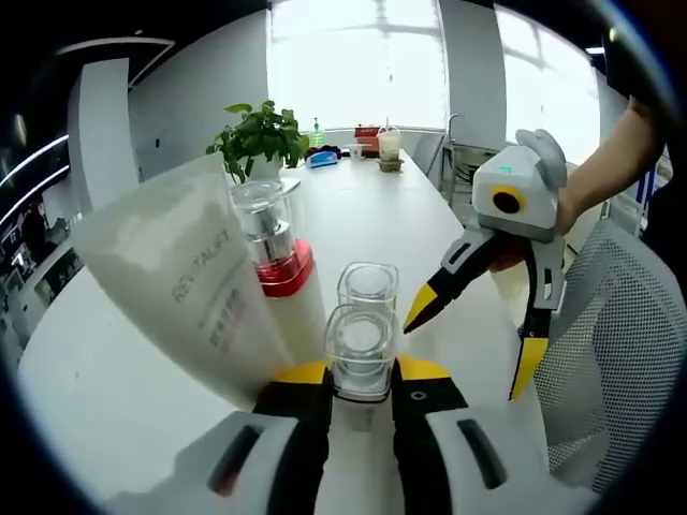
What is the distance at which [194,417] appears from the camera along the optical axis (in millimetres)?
134

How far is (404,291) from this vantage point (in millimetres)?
276

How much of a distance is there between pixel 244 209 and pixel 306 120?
7.856 feet

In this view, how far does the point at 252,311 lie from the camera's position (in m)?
0.08

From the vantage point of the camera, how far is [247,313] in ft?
0.24

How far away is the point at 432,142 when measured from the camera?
0.94 meters

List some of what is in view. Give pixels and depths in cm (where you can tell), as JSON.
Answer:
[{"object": "clear-capped bottle", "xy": [361, 346]}, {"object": "white tube", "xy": [177, 284], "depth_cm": 4.4}]

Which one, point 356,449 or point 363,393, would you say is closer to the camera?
point 363,393

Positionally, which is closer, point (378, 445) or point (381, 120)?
point (378, 445)

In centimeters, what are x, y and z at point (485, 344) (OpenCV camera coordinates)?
(14.4, 9.2, 19.4)

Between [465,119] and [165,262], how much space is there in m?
2.48

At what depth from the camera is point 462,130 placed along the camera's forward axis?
1792mm

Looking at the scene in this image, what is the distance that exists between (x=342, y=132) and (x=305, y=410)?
2.35m

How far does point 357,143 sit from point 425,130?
3.948 feet

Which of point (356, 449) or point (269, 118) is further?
point (269, 118)

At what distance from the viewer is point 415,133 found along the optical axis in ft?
6.39

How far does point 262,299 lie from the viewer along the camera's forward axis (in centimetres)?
8.8

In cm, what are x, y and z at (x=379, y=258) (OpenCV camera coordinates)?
(4.7, 0.1, 34.2)
